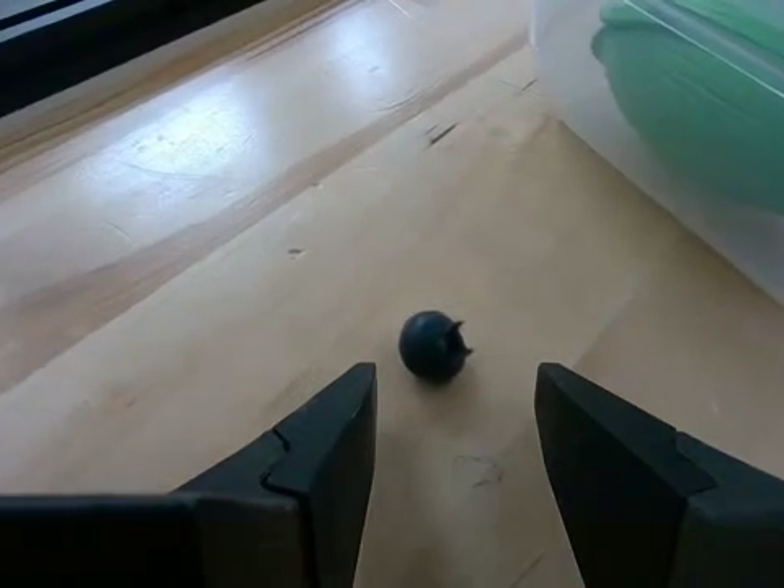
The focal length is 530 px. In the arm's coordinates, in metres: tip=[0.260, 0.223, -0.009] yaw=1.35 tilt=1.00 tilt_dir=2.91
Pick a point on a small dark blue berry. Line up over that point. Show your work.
Small dark blue berry: at (432, 347)
Where the gripper would land: (463, 411)
Error right in the image ≈ -0.008 m
Error up in the image ≈ 0.013 m
Image right, in the arm's axes = (cos(yaw), sin(yaw)) = (cos(1.35), sin(1.35)) = (0.219, 0.976)
Image up, in the arm's axes = (-sin(yaw), cos(yaw)) = (-0.976, 0.219)
Move = error right × image right + error up × image up = -0.008 × (0.219, 0.976) + 0.013 × (-0.976, 0.219) = (-0.014, -0.005) m
Target = tip + move = (0.260, 0.223) + (-0.014, -0.005) = (0.246, 0.218) m
Distance to move = √((-0.014)² + (-0.005)²) = 0.015 m
Lined up already (within 0.02 m)? 0.015 < 0.02, so yes
